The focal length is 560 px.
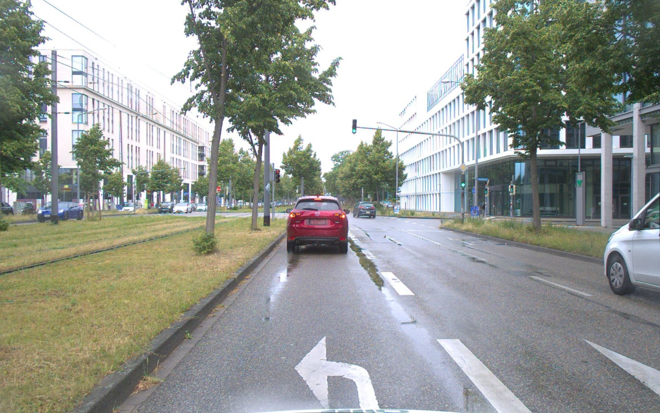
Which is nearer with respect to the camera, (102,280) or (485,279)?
(102,280)

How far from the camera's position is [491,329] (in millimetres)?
6732

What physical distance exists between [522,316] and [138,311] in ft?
16.4

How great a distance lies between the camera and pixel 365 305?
8.08 meters

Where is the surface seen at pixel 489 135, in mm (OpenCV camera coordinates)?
(18951, -7927, 68367)

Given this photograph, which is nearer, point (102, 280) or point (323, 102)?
point (102, 280)

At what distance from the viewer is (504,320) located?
7.30 meters

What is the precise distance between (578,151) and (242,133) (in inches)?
1811

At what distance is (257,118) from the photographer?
22646 millimetres

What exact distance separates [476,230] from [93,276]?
70.5 feet

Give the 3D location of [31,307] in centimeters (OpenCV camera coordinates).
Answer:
(-402, 131, 734)

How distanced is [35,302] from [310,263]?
715cm

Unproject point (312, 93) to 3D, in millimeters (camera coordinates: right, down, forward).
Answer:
(-974, -4566, 24206)

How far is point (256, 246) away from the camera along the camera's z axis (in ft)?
52.8

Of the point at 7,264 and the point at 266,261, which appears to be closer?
the point at 7,264

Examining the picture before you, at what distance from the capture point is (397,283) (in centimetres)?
1051

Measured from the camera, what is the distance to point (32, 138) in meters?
24.7

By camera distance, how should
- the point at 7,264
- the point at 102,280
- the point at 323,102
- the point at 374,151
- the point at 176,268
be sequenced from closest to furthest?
1. the point at 102,280
2. the point at 176,268
3. the point at 7,264
4. the point at 323,102
5. the point at 374,151

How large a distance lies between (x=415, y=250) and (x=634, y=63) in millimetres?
8255

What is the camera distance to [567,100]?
22330 millimetres

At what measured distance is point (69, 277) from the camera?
9825 mm

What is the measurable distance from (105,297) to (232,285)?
2.11 metres

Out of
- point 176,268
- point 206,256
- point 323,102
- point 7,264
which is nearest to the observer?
point 176,268
